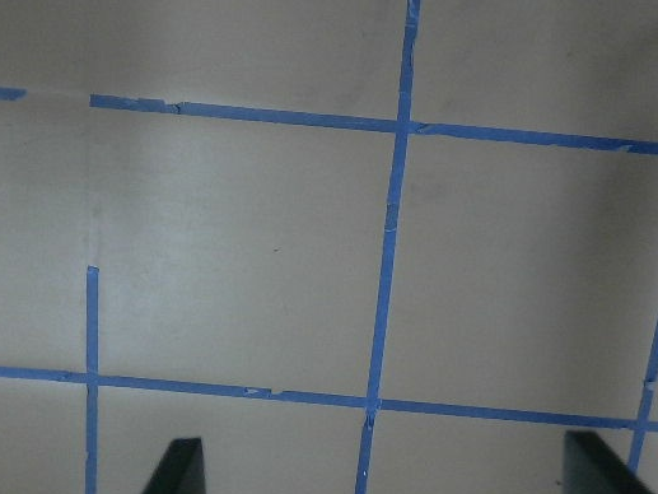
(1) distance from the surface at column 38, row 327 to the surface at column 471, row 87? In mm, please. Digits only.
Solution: 414
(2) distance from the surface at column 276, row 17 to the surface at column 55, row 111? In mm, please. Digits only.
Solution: 192
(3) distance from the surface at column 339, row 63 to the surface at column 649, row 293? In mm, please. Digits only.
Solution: 319
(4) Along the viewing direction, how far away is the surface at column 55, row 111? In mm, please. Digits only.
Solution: 473
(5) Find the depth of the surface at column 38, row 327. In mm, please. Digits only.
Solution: 513
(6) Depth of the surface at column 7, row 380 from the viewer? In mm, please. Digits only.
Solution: 525
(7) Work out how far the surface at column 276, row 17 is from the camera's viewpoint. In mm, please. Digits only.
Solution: 453
